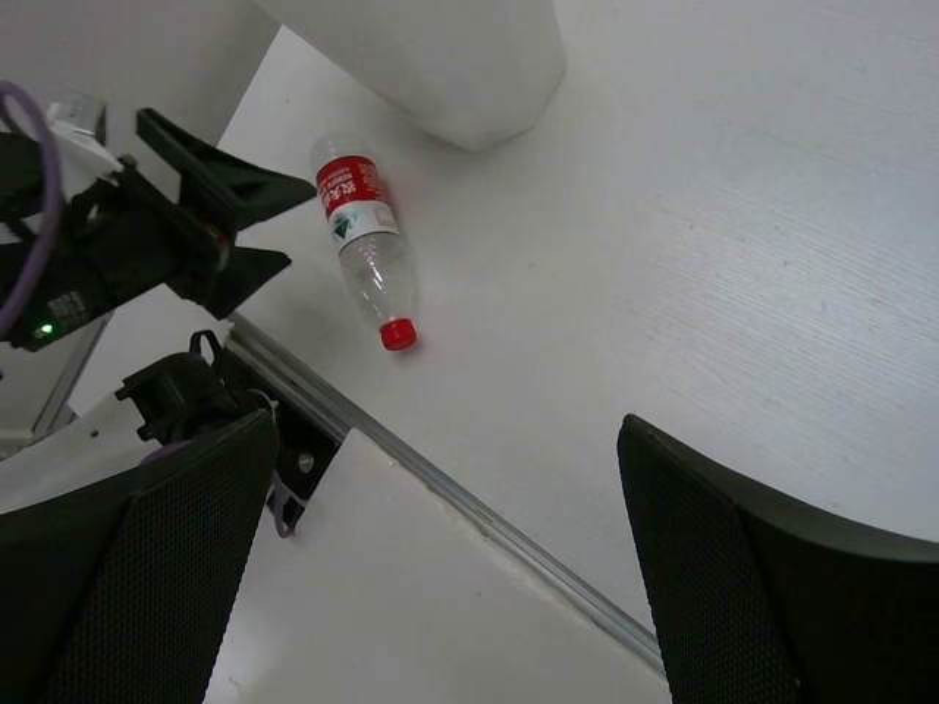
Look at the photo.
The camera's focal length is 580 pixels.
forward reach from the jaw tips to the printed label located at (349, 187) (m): 0.387
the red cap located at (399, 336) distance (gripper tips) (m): 0.375
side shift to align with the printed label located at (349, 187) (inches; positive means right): -4.3
